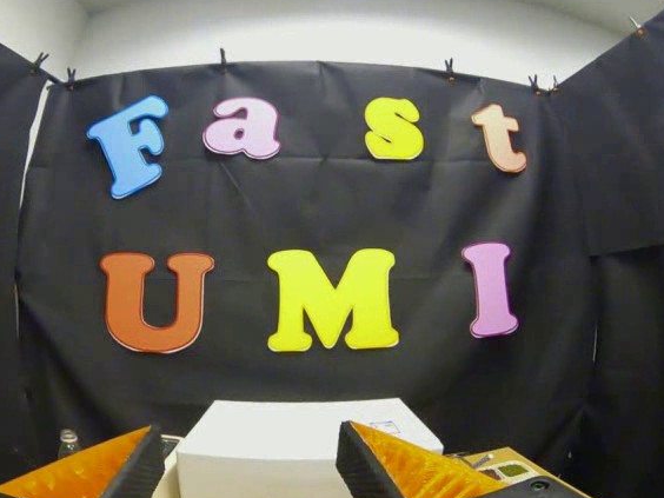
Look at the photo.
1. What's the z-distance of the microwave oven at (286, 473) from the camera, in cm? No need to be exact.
43 cm
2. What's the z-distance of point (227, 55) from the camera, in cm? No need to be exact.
109 cm
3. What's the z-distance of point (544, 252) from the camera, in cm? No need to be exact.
102 cm
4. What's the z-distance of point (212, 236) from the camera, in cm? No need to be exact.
93 cm
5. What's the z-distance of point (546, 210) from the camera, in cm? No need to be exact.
105 cm
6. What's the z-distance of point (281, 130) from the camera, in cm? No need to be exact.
102 cm
